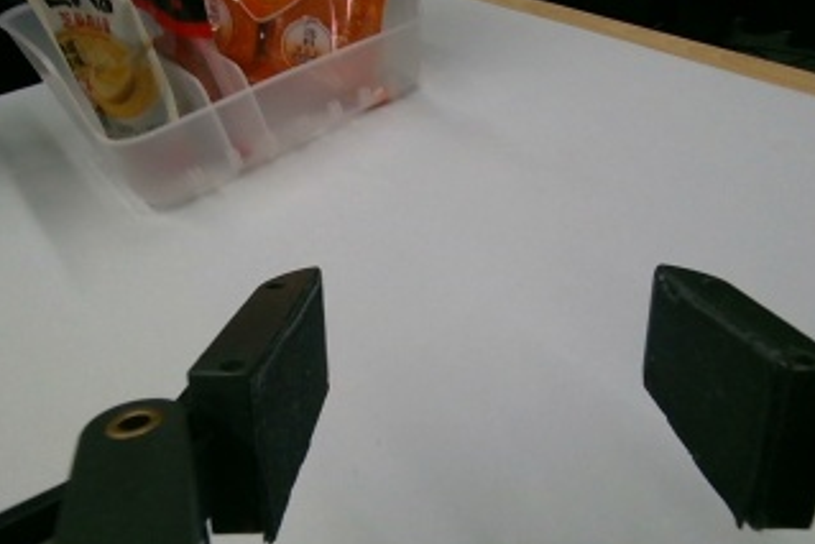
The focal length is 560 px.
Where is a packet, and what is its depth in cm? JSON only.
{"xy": [80, 3], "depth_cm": 29.3}
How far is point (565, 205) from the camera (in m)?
0.298
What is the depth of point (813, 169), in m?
0.302
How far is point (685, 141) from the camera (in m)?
0.331
